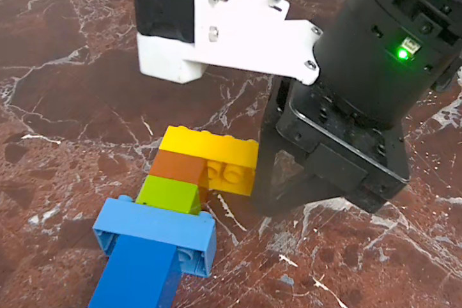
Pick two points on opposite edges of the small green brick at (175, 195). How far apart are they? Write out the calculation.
True size ≈ 3.6 cm
Edges: (141, 189), (200, 200)
Size in the image = √((200 − 141)² + (200 − 189)²) = 60 px
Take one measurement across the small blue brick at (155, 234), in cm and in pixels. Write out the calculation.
True size ≈ 6.8 cm
Edges: (94, 222), (215, 246)
Size in the image = √((215 − 94)² + (246 − 222)²) = 123 px
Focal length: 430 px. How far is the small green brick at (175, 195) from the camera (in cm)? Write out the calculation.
Depth = focal length × true size ÷ size in the image = 430 × 3.6 ÷ 60 = 25.8 cm
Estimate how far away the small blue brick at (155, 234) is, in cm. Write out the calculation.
Depth = focal length × true size ÷ size in the image = 430 × 6.8 ÷ 123 = 23.8 cm
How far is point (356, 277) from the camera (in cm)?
26.6
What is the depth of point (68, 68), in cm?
35.3
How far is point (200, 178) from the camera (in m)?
0.265
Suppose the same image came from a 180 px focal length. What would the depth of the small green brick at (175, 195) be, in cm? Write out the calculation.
Depth = focal length × true size ÷ size in the image = 180 × 3.6 ÷ 60 = 10.8 cm
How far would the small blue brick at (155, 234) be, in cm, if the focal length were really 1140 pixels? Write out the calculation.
Depth = focal length × true size ÷ size in the image = 1140 × 6.8 ÷ 123 = 63.0 cm
